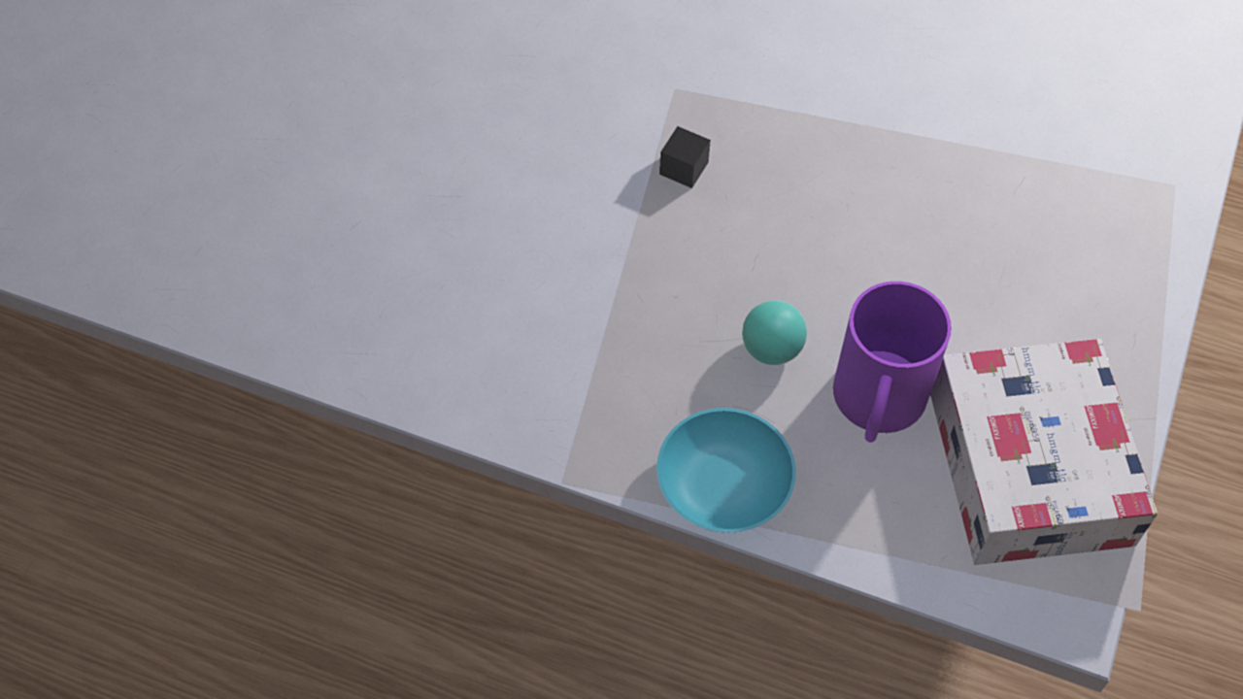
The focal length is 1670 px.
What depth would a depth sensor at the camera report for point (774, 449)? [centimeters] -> It's roughly 141 centimetres from the lens.
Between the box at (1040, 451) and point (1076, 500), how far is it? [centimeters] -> Somewhere around 5 centimetres.
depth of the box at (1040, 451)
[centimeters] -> It's roughly 136 centimetres from the lens.
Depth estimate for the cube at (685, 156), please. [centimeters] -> Close to 155 centimetres.
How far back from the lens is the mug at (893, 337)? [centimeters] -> Roughly 146 centimetres.
